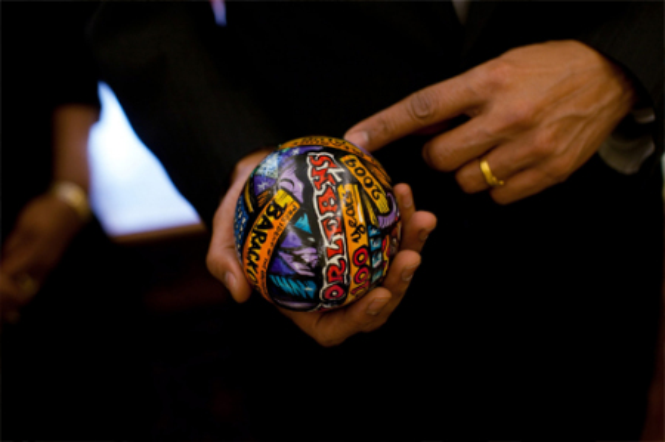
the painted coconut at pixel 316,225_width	11cm.
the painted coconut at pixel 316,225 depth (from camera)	29cm.
